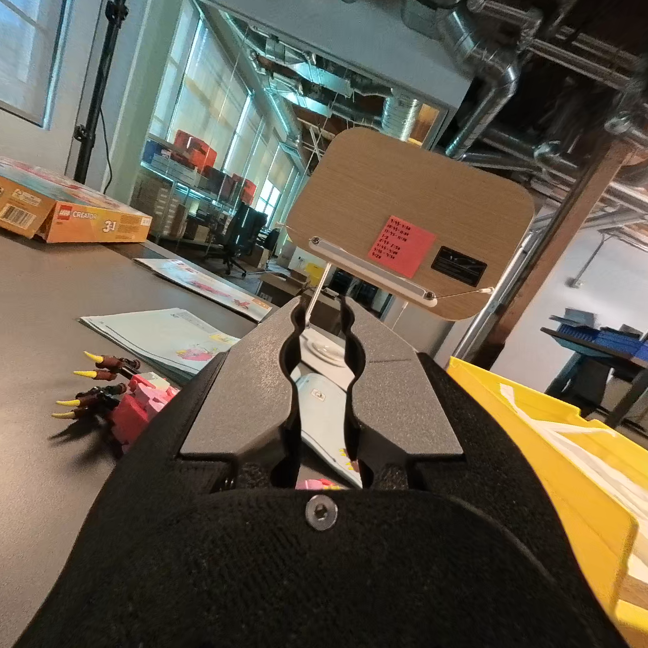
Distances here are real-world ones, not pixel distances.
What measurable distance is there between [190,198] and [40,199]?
4210 mm

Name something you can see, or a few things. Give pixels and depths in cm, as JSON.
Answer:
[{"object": "orange box", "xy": [70, 217], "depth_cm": 38.6}, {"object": "stand", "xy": [403, 217], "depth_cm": 42.8}, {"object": "yellow bin", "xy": [561, 473], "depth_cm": 19.7}]

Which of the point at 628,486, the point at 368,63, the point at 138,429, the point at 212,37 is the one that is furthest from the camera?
the point at 212,37

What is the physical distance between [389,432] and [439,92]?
10.481ft

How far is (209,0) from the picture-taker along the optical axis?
8.086 ft

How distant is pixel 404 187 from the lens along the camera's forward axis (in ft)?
1.42

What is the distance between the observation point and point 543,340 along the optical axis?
419.5cm

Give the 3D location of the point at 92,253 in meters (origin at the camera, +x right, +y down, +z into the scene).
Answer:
(-0.355, -0.108, 0.418)

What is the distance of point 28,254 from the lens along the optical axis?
0.32 metres

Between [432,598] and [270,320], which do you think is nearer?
[432,598]

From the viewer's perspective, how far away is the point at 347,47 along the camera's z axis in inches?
93.46

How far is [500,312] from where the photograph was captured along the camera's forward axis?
8.679 ft

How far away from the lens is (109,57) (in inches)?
27.68

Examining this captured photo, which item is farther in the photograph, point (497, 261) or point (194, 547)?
point (497, 261)

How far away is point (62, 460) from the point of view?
0.14 meters

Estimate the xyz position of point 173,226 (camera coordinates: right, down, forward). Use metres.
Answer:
(-2.036, -1.321, 3.690)

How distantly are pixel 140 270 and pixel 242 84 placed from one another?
5.81m

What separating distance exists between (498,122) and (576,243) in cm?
251.1
